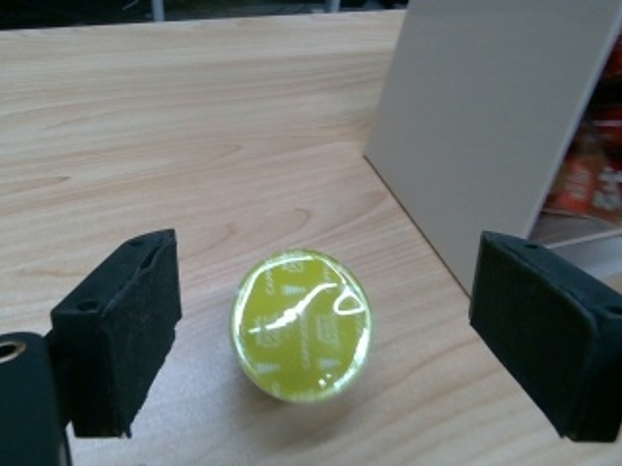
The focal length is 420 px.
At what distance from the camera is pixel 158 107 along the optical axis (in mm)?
270

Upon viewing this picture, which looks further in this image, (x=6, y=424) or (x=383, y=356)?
(x=383, y=356)

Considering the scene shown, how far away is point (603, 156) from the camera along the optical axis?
0.147 m

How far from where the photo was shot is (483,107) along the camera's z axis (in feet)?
0.585

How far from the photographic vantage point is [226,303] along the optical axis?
186 millimetres

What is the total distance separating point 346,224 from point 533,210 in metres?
0.091

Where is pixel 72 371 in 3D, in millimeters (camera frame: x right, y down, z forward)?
(-38, 22, 65)

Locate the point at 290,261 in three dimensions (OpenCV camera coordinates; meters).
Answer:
(-0.008, 0.010, 0.152)

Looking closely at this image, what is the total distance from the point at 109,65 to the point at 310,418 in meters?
0.274

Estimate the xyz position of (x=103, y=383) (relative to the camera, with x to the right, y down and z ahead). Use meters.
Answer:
(-0.034, 0.025, 0.066)

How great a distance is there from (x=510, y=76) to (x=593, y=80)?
31 mm

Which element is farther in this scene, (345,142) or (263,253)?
(345,142)

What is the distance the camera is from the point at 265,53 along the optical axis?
0.339 m

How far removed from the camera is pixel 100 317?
0.064 metres

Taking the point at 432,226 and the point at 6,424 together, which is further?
the point at 432,226

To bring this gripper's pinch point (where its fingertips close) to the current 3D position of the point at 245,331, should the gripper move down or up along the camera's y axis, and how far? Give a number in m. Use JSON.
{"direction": "down", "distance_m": 0.025}

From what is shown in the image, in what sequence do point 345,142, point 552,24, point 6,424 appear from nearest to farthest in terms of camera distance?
point 6,424 → point 552,24 → point 345,142

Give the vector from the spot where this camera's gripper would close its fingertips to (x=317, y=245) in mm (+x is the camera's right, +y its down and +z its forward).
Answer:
(1, -1, 102)

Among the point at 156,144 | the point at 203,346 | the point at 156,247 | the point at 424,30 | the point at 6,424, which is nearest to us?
the point at 6,424

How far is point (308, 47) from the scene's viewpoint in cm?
35.7

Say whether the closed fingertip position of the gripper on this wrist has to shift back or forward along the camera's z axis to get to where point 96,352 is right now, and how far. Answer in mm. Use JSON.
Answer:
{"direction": "back", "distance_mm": 49}

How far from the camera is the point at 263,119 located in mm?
280

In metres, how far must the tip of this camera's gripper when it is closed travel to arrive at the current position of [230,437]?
0.082

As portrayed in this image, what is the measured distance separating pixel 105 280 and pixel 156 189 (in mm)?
159

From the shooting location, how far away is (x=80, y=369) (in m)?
0.065

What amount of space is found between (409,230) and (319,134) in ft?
0.296

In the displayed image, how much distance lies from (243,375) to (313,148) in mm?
153
